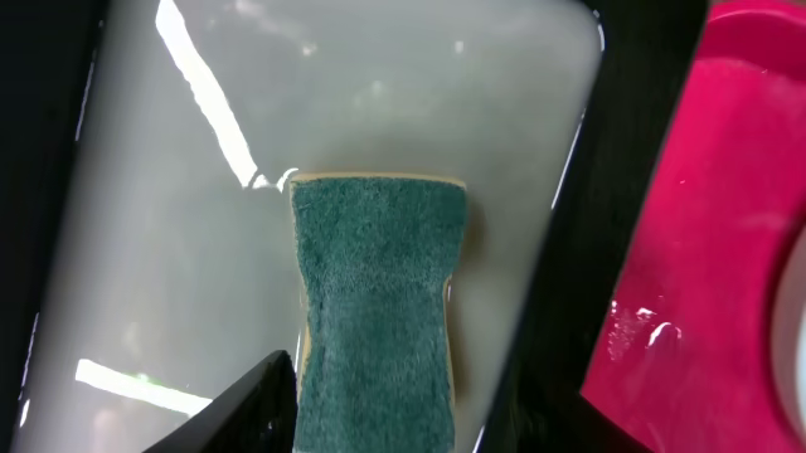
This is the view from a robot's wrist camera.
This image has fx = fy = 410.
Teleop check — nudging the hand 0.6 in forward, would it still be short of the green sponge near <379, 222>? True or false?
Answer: true
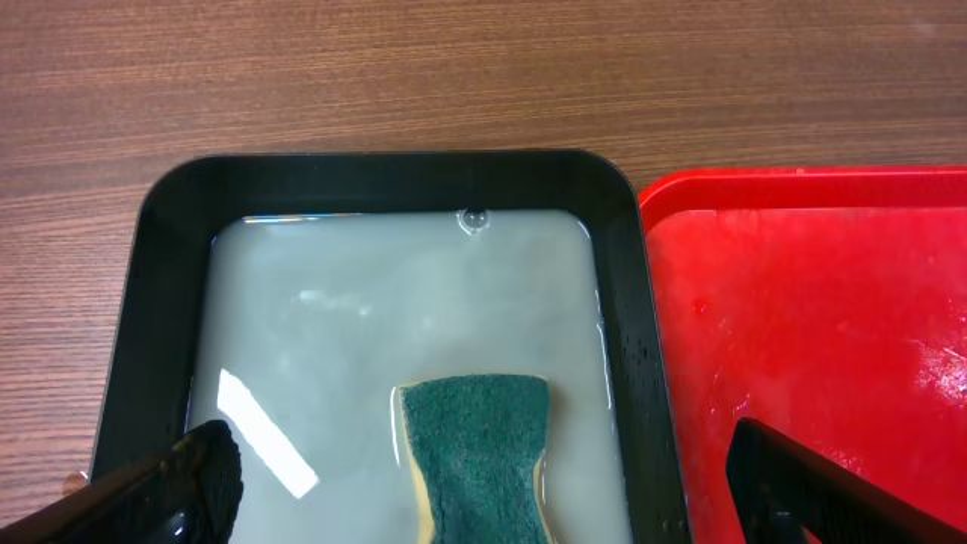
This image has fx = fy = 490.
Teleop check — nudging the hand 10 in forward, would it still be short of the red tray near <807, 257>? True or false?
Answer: false
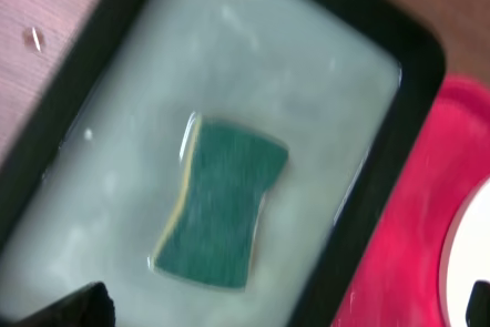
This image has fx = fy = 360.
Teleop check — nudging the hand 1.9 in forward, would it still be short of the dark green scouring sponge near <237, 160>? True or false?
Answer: true
